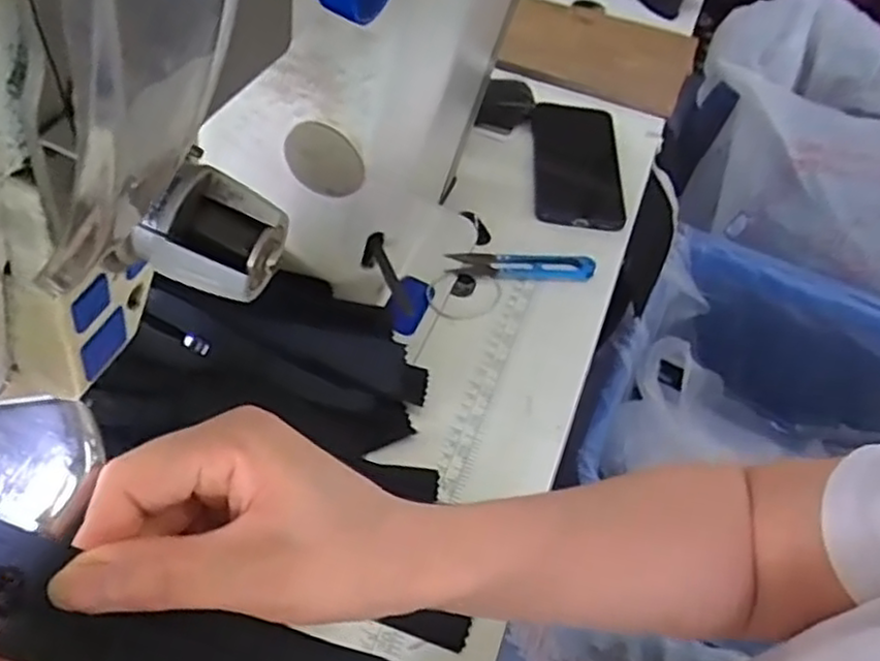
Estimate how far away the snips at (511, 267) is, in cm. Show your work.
Edges: (446, 270), (593, 275)
Actual size ≈ 11.8 cm
Size in pixels = √((593 - 446)² + (275 - 270)²) = 147 px
Focal length ≈ 730 px
Depth = focal length × actual size / size in pixels = 730 × 11.8 / 147 = 58.6 cm
